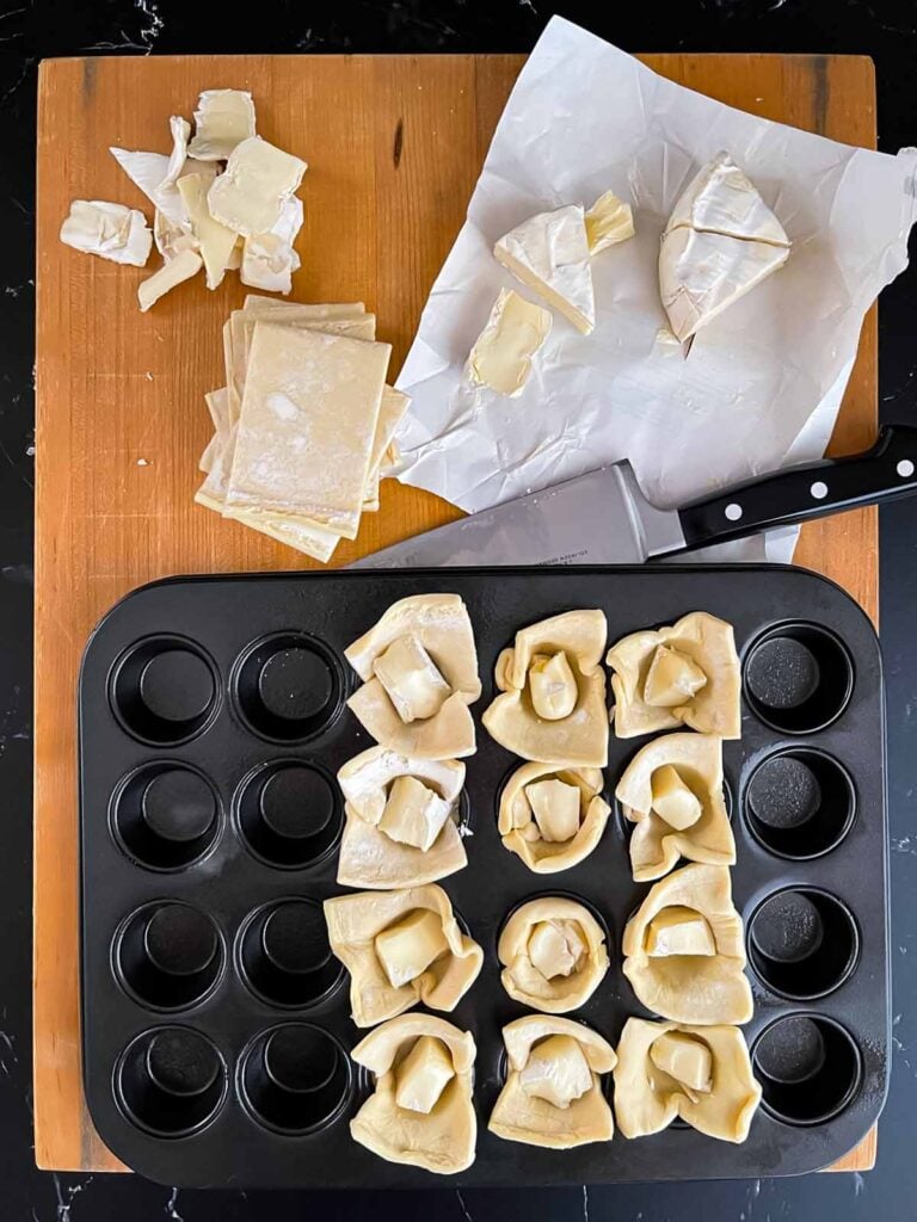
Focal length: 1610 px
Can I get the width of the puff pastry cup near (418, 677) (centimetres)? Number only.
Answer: 7.2
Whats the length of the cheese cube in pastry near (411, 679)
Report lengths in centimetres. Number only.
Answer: 3.7
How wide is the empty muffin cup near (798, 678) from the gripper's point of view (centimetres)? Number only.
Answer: 5.0
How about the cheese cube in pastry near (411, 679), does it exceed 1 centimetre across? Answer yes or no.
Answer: Yes.
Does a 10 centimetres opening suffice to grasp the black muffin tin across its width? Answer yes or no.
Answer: No.
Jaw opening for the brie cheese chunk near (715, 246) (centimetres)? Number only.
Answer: 5.4
